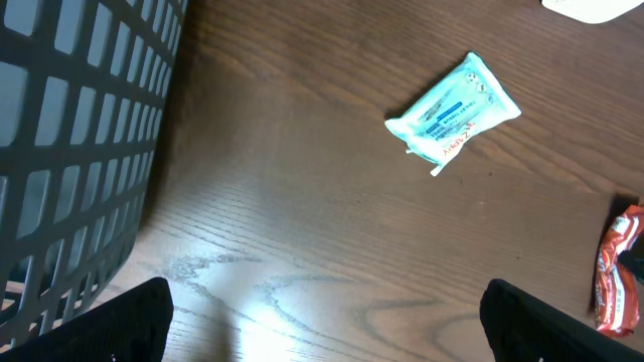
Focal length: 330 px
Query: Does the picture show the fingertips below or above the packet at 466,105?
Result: Below
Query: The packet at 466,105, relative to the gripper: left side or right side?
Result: Right
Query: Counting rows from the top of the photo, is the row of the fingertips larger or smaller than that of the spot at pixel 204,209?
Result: Larger
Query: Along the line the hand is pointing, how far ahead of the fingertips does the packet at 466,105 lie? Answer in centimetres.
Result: 27.1 centimetres
